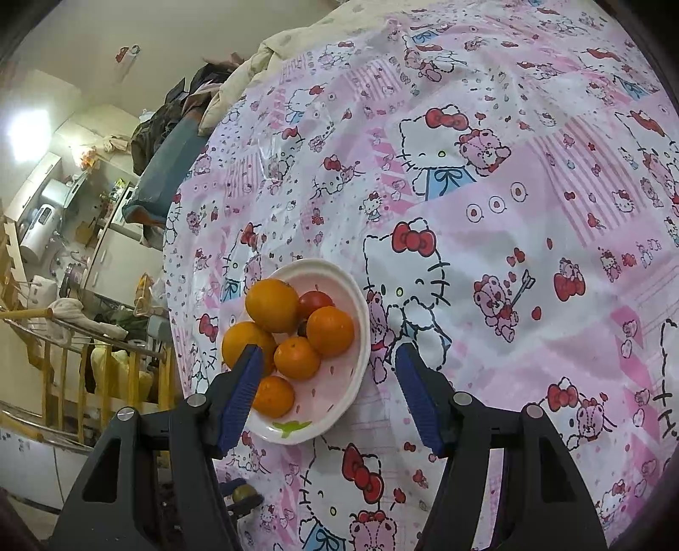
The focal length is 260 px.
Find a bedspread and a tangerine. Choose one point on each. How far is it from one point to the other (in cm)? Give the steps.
Bedspread: pixel (482, 159), depth ~ 19.0 cm
Tangerine: pixel (296, 358), depth ~ 23.4 cm
Offset in the image plane ~ 25.0 cm
Depth offset = 23.4 - 19.0 = 4.4 cm
Distance = sqrt(offset in the image plane**2 + depth offset**2) = sqrt(25.0**2 + 4.4**2) = 25.4 cm
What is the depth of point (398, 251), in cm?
22.3
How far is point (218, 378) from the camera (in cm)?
8.8
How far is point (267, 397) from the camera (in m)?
0.23
